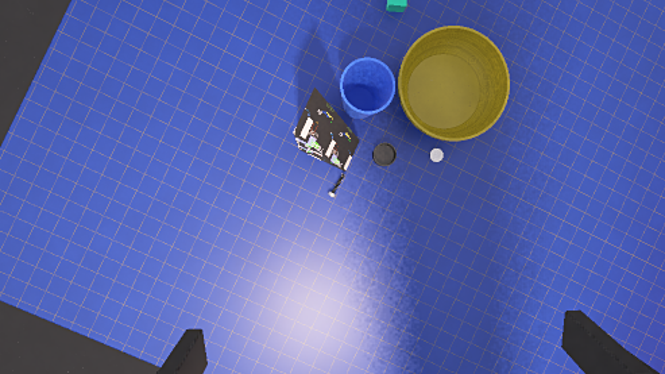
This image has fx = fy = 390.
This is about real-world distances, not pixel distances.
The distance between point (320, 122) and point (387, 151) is 16 cm.
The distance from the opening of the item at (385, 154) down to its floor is 1 cm.
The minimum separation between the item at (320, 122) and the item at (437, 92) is 7 cm.
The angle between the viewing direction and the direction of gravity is 3 deg.
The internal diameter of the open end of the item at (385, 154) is 3 cm.
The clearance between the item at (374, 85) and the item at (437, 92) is 2 cm.
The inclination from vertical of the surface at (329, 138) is 22 deg.
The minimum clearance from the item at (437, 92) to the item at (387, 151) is 4 cm.
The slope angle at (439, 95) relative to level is 0 deg.
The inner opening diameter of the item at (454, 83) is 14 cm.
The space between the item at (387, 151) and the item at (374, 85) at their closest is 4 cm.
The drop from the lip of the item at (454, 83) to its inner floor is 4 cm.
